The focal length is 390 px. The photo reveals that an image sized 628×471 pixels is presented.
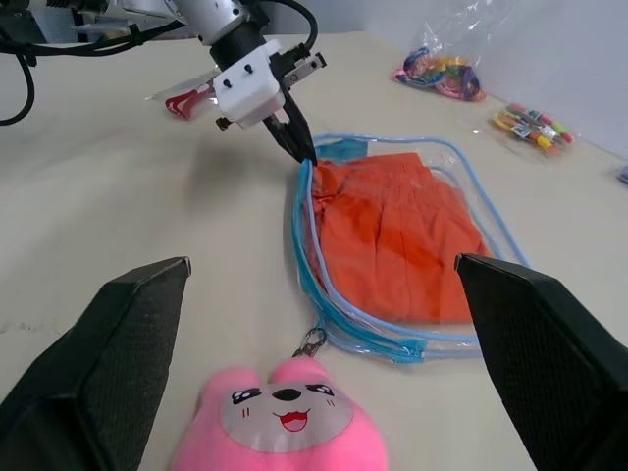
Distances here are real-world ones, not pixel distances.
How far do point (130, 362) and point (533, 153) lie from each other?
2.047 ft

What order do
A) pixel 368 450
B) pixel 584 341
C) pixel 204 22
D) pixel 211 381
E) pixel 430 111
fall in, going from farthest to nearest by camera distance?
pixel 430 111
pixel 204 22
pixel 211 381
pixel 368 450
pixel 584 341

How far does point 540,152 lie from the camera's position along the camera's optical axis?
0.564 m

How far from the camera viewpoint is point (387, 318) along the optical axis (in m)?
0.279

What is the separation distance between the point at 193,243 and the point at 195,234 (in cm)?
1.2

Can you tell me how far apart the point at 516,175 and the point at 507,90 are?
295 mm

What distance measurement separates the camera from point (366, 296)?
0.283m

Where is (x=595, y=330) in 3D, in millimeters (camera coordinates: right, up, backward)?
(47, -16, -63)

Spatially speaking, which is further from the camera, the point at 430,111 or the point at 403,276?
the point at 430,111

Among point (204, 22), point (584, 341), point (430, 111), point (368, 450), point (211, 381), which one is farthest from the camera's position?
point (430, 111)

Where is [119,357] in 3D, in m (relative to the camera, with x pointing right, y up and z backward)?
(-0.032, -0.020, -0.063)

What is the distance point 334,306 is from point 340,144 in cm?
20.9

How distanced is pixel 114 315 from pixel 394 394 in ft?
0.723

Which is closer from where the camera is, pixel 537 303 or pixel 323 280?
pixel 537 303

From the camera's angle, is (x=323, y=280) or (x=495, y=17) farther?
(x=495, y=17)

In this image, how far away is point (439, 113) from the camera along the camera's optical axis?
62.5 cm

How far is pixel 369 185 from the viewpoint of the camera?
368 millimetres

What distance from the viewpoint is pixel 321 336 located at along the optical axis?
0.888 feet

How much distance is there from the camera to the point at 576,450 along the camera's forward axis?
2.38 inches

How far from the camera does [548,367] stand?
2.60 inches

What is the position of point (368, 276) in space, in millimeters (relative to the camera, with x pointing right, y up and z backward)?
(45, -32, -297)

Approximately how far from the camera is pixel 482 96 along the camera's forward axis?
70.0 centimetres

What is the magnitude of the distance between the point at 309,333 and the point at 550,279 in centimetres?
21.1
